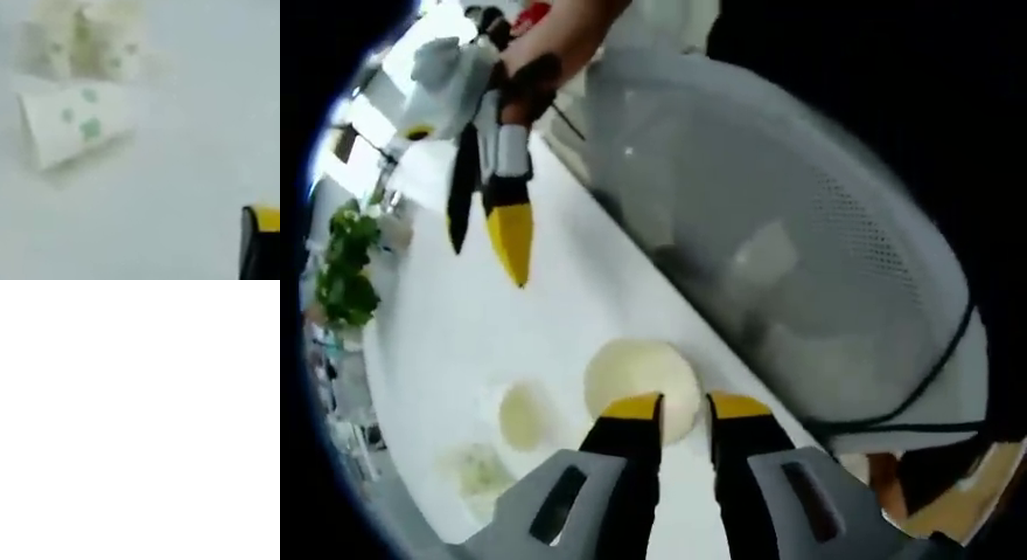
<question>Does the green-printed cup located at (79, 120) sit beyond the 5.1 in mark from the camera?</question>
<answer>Yes</answer>
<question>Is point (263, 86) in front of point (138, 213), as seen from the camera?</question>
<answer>No</answer>
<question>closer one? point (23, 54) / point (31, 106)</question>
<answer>Point (31, 106)</answer>
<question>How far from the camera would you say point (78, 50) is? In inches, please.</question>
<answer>13.6 in</answer>
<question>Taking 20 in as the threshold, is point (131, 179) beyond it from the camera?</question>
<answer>No</answer>
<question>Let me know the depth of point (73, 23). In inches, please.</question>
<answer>12.6 in</answer>
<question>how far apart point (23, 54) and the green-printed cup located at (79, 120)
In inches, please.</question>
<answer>10.0 in</answer>
